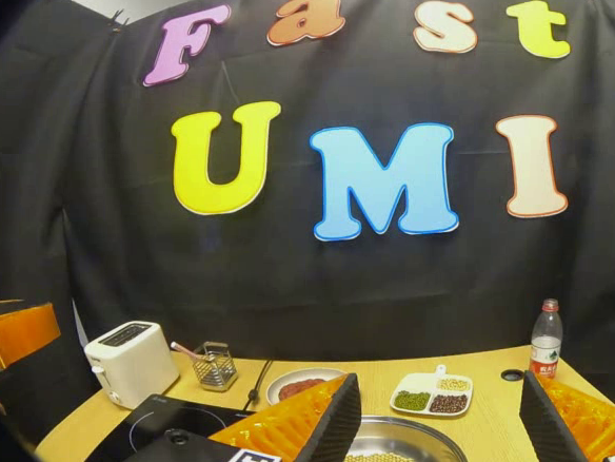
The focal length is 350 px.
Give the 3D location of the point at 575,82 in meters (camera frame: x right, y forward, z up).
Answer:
(0.680, 0.628, 0.492)

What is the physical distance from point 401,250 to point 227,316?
517mm

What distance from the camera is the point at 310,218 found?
0.828m

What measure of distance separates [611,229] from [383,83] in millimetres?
736

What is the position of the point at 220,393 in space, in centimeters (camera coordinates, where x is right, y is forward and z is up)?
(-24.1, 70.0, -41.0)

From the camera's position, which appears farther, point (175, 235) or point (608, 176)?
point (175, 235)

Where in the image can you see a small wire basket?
[218,364]

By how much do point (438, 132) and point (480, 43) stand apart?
13.01 inches

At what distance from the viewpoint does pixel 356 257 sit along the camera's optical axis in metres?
0.811

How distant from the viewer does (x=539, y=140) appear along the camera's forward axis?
0.674 metres

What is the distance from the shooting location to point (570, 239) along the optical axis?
673mm

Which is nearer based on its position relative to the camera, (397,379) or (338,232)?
(397,379)

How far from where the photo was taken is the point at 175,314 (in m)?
0.949

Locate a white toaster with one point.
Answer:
(130,362)

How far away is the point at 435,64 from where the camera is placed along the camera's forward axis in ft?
2.388

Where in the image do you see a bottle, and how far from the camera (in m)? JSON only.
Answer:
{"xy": [544, 339], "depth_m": 0.484}

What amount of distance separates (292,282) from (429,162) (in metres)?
0.473

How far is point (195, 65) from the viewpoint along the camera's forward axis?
0.891 metres

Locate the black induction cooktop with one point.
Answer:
[155,427]

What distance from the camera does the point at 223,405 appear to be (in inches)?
25.62

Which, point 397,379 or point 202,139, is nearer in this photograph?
point 397,379
